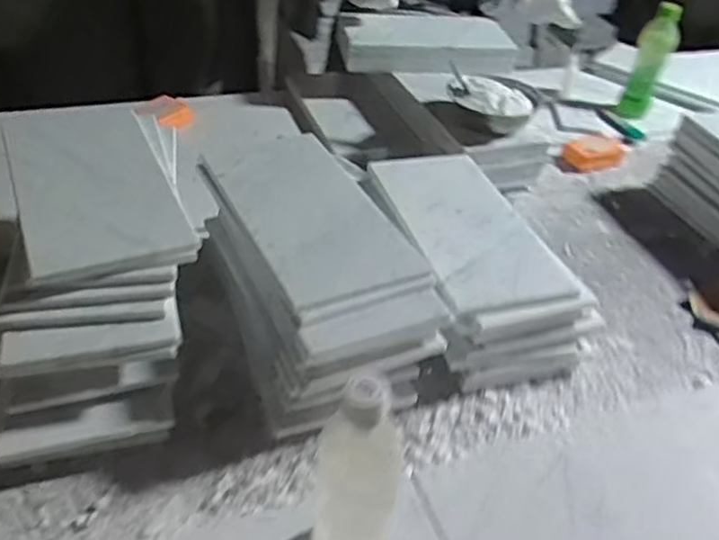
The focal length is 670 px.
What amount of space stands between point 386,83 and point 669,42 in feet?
1.899

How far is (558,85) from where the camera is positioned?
1445 mm

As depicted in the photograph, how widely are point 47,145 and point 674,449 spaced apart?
2.530 feet

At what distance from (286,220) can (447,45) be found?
0.611 meters

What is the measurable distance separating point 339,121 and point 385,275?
1.732ft

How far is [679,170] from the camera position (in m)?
1.077

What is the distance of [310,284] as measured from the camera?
2.120 feet

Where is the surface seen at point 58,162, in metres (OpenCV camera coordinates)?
(-0.332, -0.119, 0.747)

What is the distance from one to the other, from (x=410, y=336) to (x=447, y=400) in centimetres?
10.9

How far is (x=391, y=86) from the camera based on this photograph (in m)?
1.178

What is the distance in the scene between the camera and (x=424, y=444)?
678mm

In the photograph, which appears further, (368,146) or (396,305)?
(368,146)

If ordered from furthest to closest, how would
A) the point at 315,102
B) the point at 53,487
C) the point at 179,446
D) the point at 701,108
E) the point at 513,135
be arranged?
the point at 701,108
the point at 315,102
the point at 513,135
the point at 179,446
the point at 53,487

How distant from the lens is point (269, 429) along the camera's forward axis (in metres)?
0.682

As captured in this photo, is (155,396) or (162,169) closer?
(155,396)

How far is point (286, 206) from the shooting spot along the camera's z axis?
729 mm

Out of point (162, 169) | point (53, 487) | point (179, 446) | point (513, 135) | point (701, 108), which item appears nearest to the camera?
point (53, 487)

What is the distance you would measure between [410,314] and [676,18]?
38.46 inches

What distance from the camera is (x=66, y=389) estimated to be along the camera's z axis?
627mm

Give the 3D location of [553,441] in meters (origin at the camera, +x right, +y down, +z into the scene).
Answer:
(0.203, 0.179, 0.702)

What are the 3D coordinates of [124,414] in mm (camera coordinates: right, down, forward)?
(-222, 137, 640)

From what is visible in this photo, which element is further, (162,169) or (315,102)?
(315,102)

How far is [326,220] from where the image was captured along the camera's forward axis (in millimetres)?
722
